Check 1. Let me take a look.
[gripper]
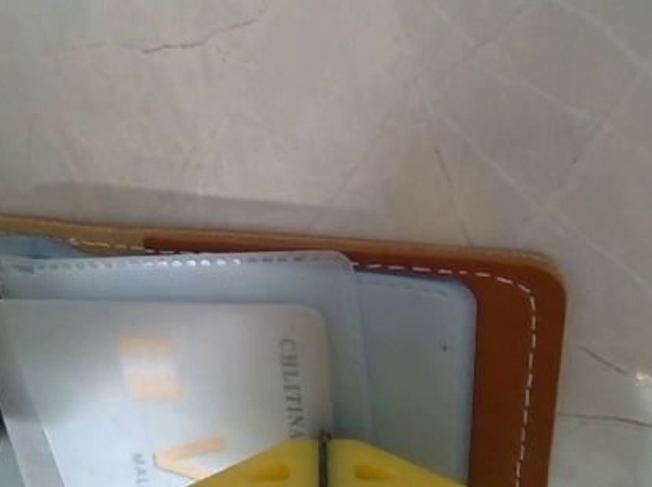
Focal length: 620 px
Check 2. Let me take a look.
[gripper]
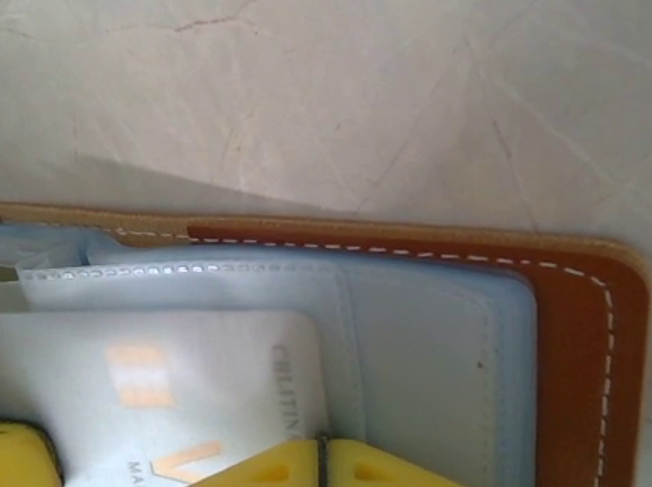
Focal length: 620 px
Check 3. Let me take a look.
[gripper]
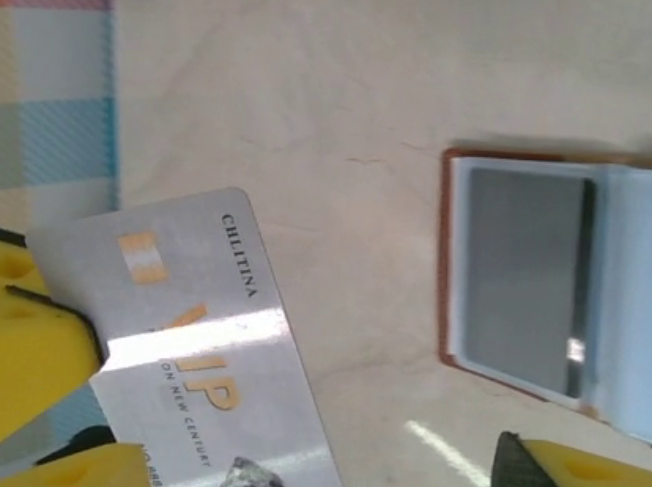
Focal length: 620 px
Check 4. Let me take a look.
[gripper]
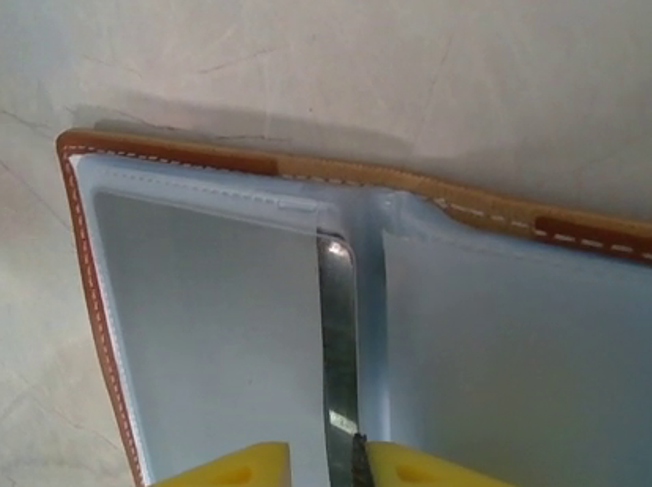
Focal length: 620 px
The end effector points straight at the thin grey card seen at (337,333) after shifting 0.2 cm right and 2.0 cm up.
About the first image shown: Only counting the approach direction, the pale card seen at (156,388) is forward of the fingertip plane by 0.6 cm.
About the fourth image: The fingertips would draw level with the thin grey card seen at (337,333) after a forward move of 0.9 cm.
